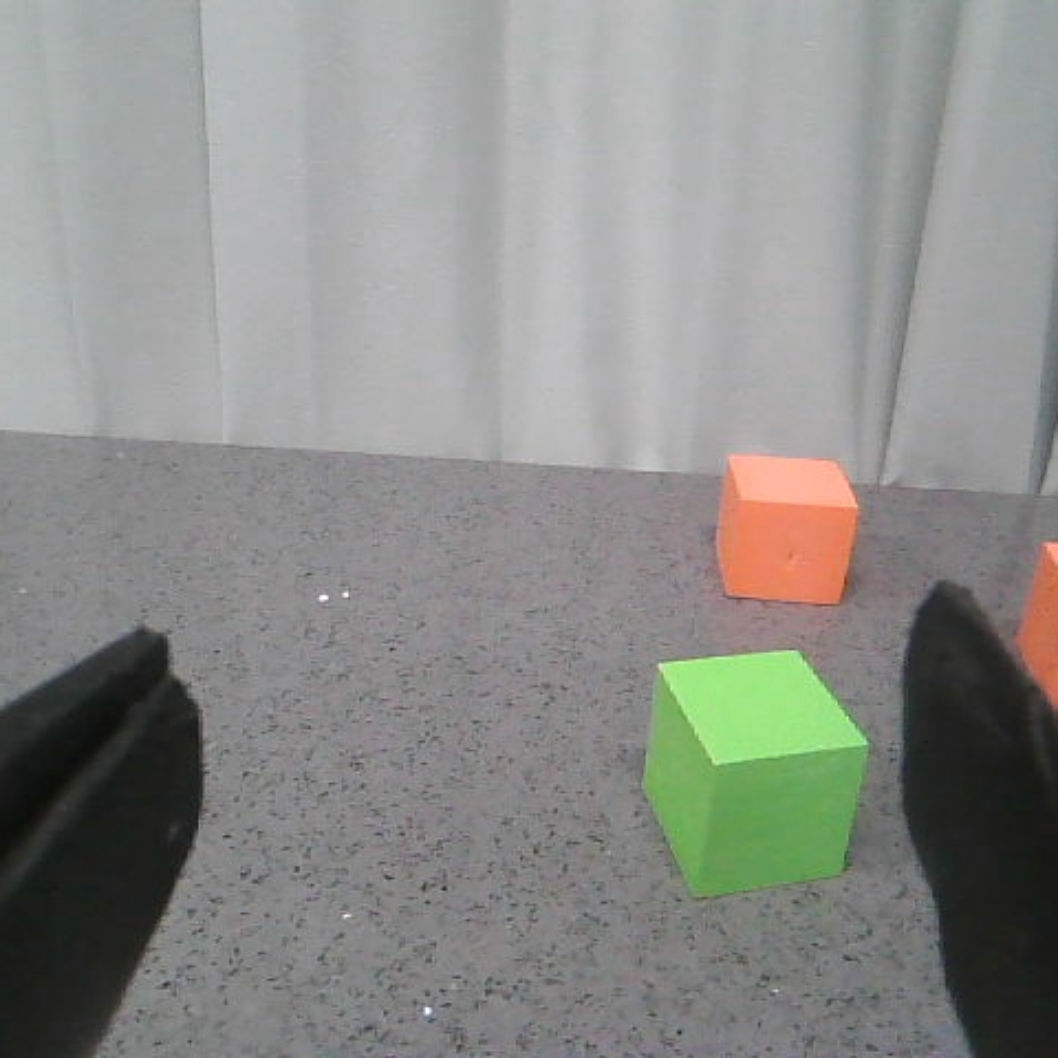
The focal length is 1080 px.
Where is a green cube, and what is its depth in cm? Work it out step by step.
Position in the image: (754, 768)
Edge pixels: (745, 656), (767, 886)
Size in the image = √((767 − 745)² + (886 − 656)²) = 231 px
True size ≈ 8.4 cm
Distance from the camera = focal length × true size / size in the image = 1080 × 8.4 / 231 = 39.3 cm
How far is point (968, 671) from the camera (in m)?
0.093
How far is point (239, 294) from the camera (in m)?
0.681
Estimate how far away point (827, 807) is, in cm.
39.2
